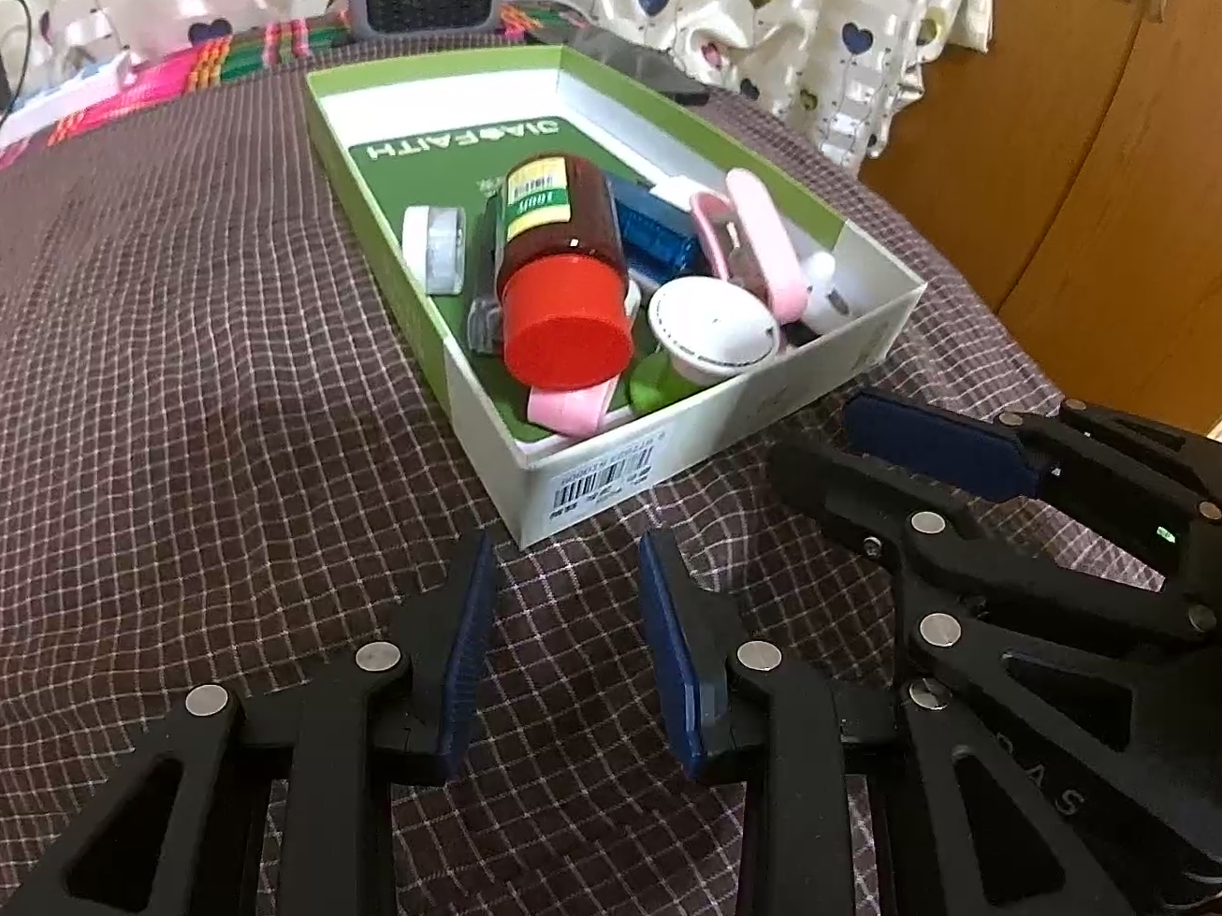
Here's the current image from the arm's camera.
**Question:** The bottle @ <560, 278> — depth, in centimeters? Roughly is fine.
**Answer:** 11 centimeters

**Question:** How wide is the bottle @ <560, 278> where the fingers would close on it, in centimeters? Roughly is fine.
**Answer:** 3 centimeters

